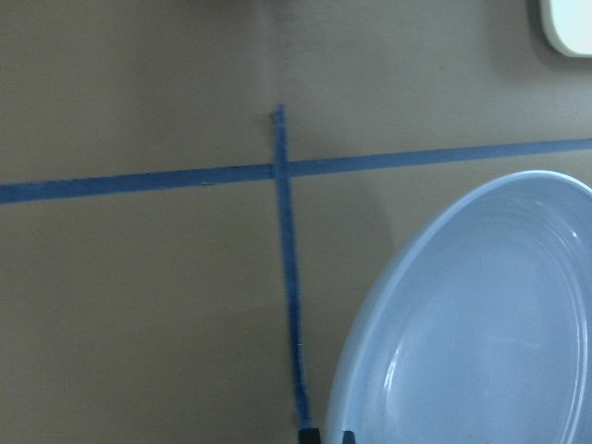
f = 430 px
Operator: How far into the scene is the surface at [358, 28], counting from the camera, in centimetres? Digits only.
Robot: 29.3
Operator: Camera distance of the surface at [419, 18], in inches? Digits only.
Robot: 12.4
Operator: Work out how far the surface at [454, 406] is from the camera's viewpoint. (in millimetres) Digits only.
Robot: 208
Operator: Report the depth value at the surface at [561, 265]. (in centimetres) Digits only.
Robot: 22.8
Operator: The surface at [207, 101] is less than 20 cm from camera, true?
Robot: No
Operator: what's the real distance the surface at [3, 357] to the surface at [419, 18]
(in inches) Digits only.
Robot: 13.2
